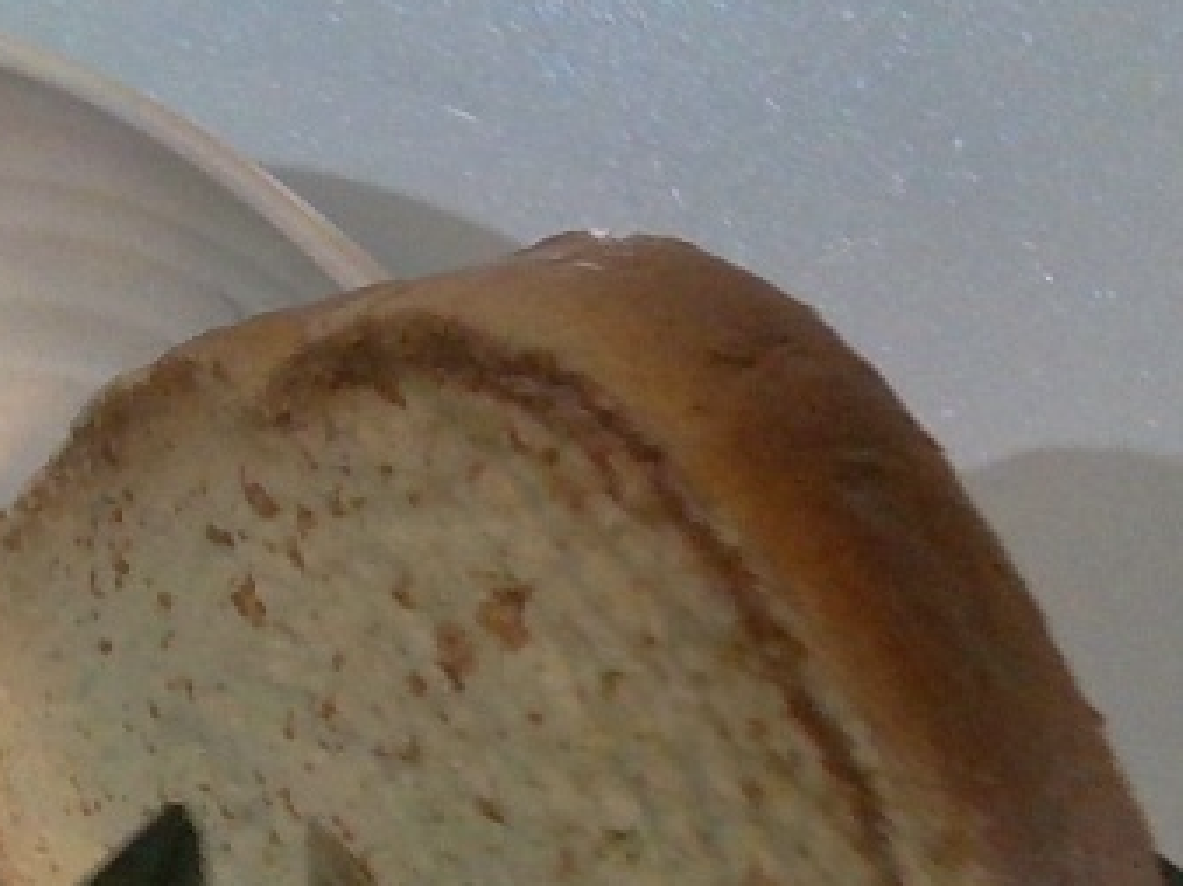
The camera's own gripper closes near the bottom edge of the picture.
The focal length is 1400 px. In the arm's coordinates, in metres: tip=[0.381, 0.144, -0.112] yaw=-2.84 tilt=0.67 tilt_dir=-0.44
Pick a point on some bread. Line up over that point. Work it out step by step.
Bread: pixel (582, 751)
Spot straight below the gripper: (623, 864)
Error right in the picture ≈ 0.007 m, after correcting for the viewing angle (in raw pixels, the point is left of the landing spot)
Error up in the picture ≈ 0.013 m
Picture right, in the arm's axes = (cos(yaw), sin(yaw)) = (cos(-2.84), sin(-2.84)) = (-0.955, -0.297)
Picture up, in the arm's axes = (-sin(yaw), cos(yaw)) = (0.297, -0.955)
Move = error right × picture right + error up × picture up = 0.007 × (-0.955, -0.297) + 0.013 × (0.297, -0.955) = (-0.003, -0.014) m
Goal = tip + move = (0.381, 0.144) + (-0.003, -0.014) = (0.378, 0.130) m
Distance to move = √((-0.003)² + (-0.014)²) = 0.014 m
Already lined up (within 0.02 m)? 0.014 < 0.02, so yes
